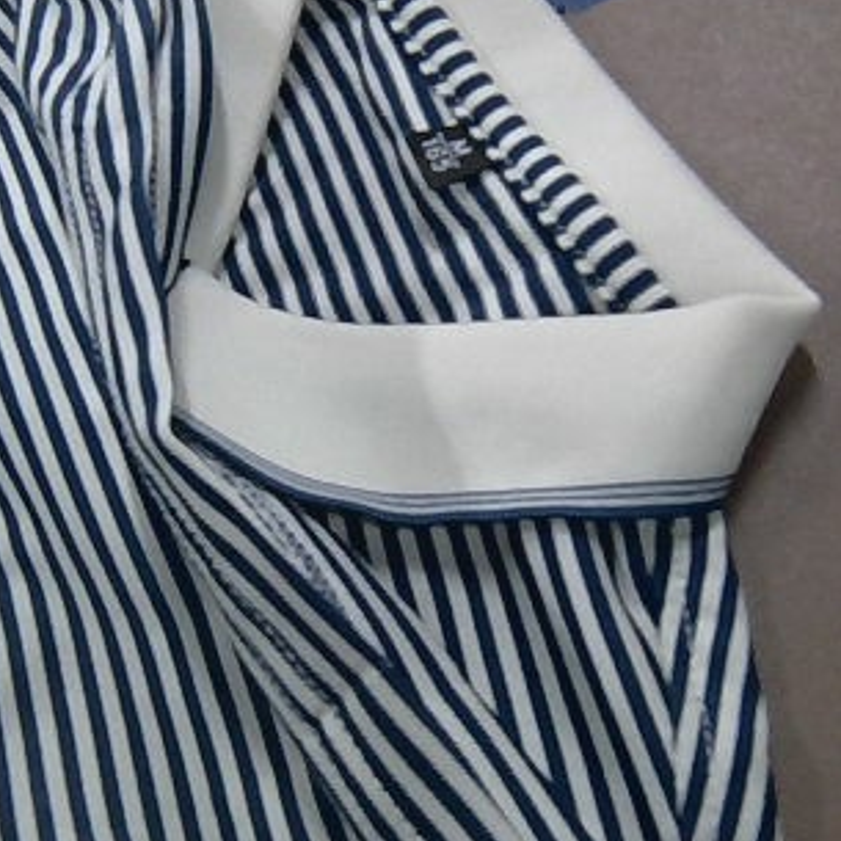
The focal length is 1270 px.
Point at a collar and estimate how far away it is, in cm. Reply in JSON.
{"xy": [569, 414], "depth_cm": 22.6}
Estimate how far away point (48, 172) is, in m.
0.289
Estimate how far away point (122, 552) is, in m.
0.249
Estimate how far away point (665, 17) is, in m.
0.266
